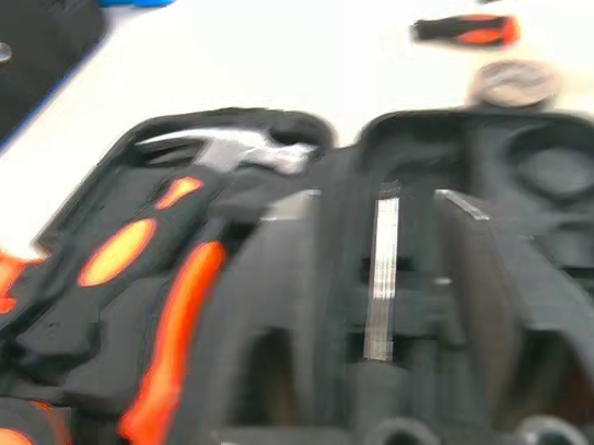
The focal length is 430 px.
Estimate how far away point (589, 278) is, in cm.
18.3
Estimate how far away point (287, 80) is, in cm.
33.5
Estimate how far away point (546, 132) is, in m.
0.233
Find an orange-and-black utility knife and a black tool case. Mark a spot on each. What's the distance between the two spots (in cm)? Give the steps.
Orange-and-black utility knife: pixel (468, 30), depth ≈ 33.6 cm
Black tool case: pixel (563, 367), depth ≈ 6.7 cm
Offset across the image ≈ 16.3 cm
Depth offset = 33.6 - 6.7 = 26.9 cm
Distance = sqrt(offset across the image^2 + depth offset^2) = sqrt(16.3^2 + 26.9^2) = 31.5 cm
